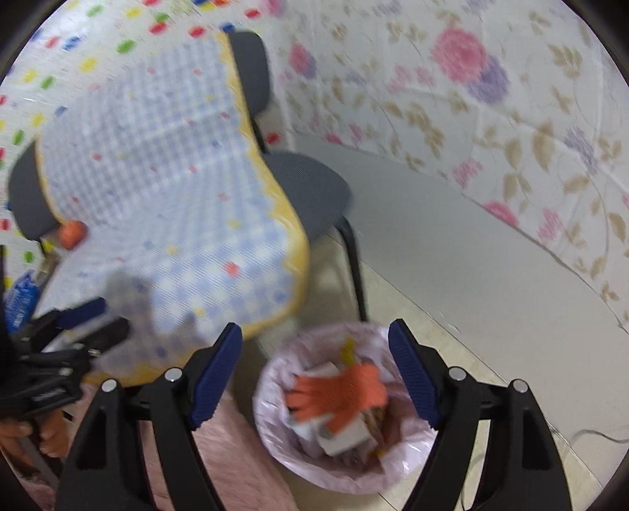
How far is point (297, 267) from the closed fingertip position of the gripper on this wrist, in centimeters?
16.8

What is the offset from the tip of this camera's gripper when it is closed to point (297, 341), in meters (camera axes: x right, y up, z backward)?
(-0.028, -0.088, -0.252)

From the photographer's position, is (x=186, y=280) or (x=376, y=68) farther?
(x=376, y=68)

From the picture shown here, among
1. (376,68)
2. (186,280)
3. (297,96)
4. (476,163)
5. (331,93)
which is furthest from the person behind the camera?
(297,96)

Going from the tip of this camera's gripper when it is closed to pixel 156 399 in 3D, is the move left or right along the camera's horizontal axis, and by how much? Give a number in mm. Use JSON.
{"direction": "left", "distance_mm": 51}

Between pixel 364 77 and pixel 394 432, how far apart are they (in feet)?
2.316

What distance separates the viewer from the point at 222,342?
3.68 inches

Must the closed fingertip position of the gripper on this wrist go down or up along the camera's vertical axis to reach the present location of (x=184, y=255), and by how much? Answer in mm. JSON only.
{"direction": "up", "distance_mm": 49}

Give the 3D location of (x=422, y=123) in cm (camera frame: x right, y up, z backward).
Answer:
(21.7, 28.5, -39.1)

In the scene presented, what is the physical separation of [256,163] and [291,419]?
48.4 cm

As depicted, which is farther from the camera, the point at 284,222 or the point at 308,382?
the point at 308,382

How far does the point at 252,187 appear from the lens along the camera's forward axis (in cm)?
36.9

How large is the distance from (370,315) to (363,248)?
234mm

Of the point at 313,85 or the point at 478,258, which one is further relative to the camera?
the point at 313,85

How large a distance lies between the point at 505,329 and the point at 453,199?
1.101 feet

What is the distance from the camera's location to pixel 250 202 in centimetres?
33.2

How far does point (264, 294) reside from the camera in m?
0.285

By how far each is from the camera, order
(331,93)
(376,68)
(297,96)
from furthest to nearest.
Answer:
(297,96) → (331,93) → (376,68)

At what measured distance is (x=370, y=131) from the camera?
0.521 metres

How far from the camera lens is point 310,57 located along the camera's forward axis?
501 mm

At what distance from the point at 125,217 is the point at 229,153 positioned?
0.279m

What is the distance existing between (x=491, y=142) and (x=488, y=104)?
6.9 cm

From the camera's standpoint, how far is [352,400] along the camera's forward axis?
13.23 inches

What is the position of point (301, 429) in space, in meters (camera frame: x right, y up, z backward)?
(-0.021, -0.265, -0.328)

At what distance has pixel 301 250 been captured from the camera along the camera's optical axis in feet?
0.928

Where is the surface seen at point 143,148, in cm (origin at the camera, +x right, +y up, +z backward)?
(-39.3, 27.0, -40.8)

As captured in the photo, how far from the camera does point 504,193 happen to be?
31.8 centimetres
